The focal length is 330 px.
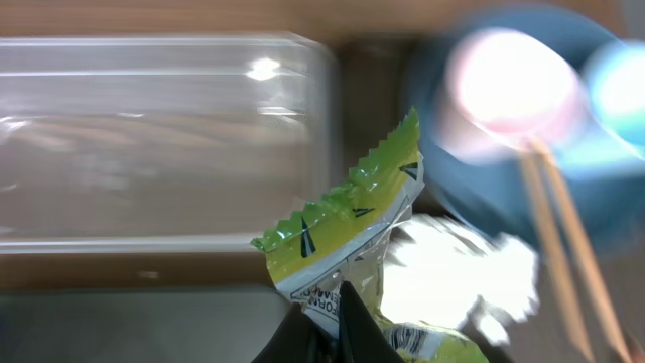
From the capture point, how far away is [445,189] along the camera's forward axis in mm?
275

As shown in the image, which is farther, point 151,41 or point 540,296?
point 540,296

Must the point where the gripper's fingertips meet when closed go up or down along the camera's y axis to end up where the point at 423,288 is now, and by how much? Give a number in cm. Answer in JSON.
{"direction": "down", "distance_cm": 4.5}

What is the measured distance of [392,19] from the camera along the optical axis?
32.0 cm

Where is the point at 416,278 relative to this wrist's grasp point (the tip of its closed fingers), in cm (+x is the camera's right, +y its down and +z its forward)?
(6.9, 3.8, 14.8)

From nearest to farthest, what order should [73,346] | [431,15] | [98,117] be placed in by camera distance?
1. [73,346]
2. [98,117]
3. [431,15]

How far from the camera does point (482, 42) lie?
0.218 m

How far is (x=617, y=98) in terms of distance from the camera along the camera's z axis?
210 millimetres

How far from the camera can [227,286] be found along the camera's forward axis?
271 millimetres

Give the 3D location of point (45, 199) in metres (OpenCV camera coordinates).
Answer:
(-0.246, 0.015, 0.285)

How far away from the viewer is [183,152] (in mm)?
292

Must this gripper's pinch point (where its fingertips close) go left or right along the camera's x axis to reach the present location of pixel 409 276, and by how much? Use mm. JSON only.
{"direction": "right", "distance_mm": 64}

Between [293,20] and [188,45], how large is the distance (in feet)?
0.472

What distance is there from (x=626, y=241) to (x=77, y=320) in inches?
18.32

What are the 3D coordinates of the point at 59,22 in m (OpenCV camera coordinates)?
(-0.263, -0.158, 0.321)

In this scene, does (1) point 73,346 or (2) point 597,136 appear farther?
(1) point 73,346

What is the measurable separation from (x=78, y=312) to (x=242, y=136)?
0.198 meters

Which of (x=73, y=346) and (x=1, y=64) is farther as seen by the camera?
(x=73, y=346)

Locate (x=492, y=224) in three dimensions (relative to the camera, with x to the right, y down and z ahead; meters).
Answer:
(0.142, 0.035, 0.276)

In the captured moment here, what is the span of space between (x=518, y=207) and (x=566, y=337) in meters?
0.110

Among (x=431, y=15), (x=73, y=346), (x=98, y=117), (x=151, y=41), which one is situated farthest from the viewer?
(x=431, y=15)

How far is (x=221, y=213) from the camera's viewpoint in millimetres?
282

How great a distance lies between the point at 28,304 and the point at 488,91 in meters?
0.389

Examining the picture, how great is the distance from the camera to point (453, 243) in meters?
0.245

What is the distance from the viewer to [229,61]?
0.226 meters

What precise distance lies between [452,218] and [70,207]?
0.324m

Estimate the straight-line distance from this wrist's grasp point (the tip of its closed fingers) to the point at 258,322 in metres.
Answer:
0.195
